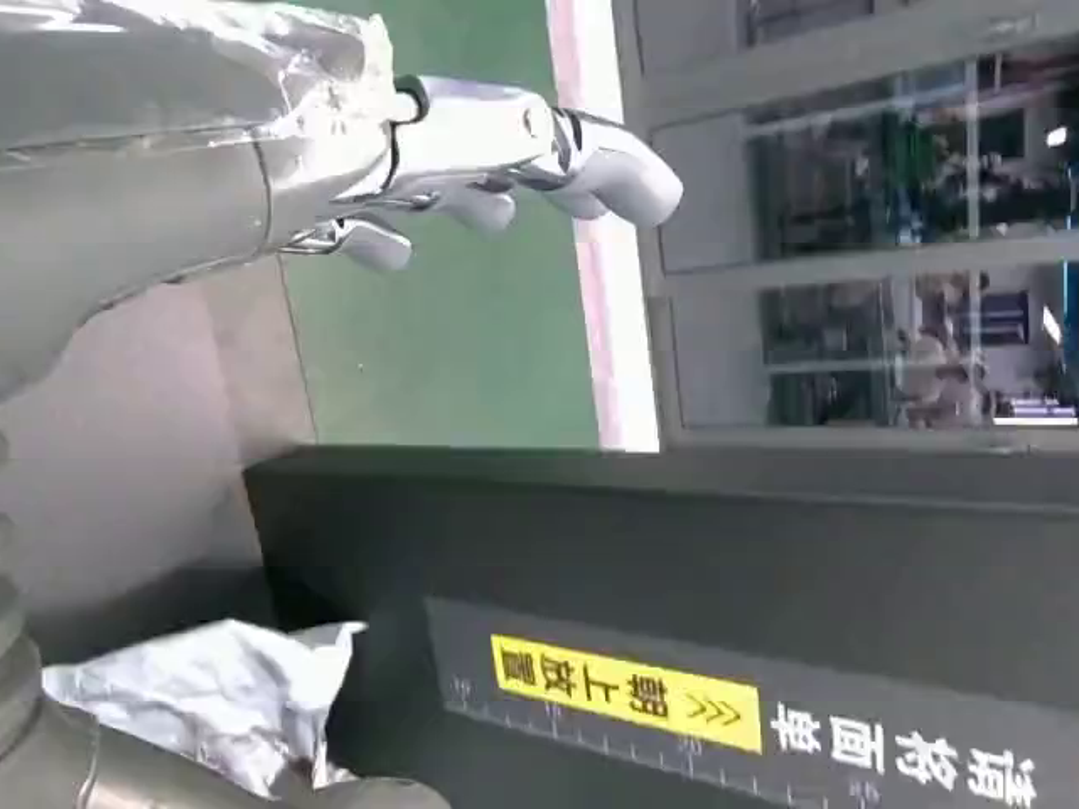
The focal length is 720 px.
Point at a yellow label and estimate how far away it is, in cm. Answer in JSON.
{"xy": [671, 700], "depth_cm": 22.4}
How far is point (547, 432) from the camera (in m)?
0.602
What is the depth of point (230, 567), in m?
0.309
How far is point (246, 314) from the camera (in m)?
0.320
